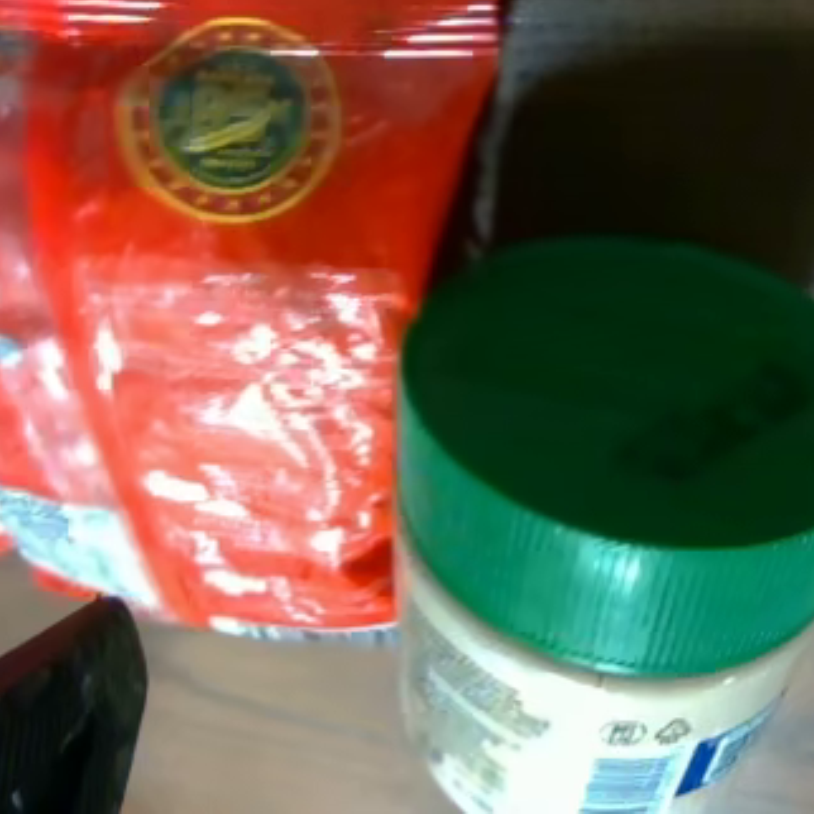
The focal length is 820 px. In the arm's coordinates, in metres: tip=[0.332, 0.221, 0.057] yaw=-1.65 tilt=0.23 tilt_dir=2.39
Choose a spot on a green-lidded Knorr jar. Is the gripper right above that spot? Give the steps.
Green-lidded Knorr jar: pixel (650, 408)
Where the gripper would land: (509, 625)
Error right in the picture ~ 0.015 m
Error up in the picture ~ 0.018 m
Picture right, in the arm's axes = (cos(yaw), sin(yaw)) = (cos(-1.65), sin(-1.65)) = (-0.079, -0.997)
Picture up, in the arm's axes = (-sin(yaw), cos(yaw)) = (0.997, -0.079)
Move = error right * picture right + error up * picture up = 0.015 * (-0.079, -0.997) + 0.018 * (0.997, -0.079) = (0.017, -0.016) m
New position = tip + move = (0.332, 0.221) + (0.017, -0.016) = (0.349, 0.205) m
Distance to move = sqrt(0.017**2 + (-0.016)**2) = 0.023 m
Lined up (within 0.02 m)? 0.023 >= 0.02, so no
